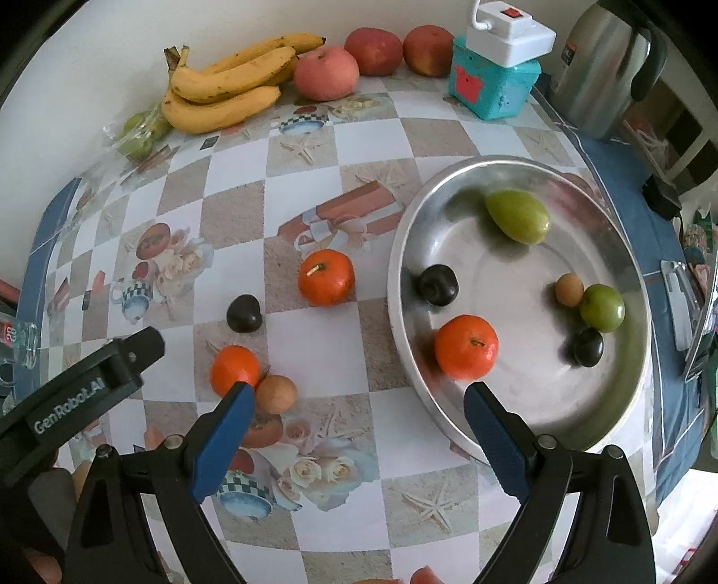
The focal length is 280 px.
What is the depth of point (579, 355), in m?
0.153
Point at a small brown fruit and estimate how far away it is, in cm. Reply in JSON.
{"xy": [569, 290], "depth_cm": 15.7}
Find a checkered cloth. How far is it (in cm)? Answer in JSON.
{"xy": [309, 337], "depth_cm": 18.3}
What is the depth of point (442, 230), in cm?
18.7
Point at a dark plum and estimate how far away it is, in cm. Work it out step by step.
Location: (243, 313)
Opposite edges: (239, 295), (248, 333)
Size in the image = sqrt((248 - 239)**2 + (333 - 295)**2) = 39 px
Actual size ~ 2.6 cm
Depth = focal length * actual size / size in the image = 280 * 2.6 / 39 = 18.7 cm
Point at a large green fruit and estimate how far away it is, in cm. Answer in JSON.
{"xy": [518, 216], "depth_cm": 16.3}
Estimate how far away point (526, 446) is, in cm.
6.3
